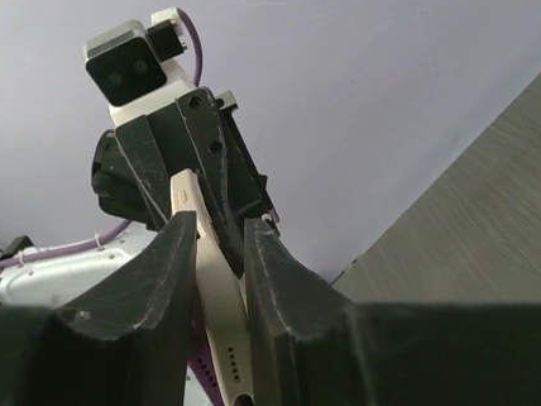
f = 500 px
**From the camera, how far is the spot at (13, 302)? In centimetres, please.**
~46.6 cm

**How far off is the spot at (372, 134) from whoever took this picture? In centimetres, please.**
~77.0 cm

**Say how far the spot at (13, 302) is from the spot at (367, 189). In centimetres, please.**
~54.6 cm

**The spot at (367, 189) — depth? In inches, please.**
~32.0 in

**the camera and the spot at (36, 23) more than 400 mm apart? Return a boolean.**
true

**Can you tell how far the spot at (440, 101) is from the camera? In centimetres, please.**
~75.0 cm

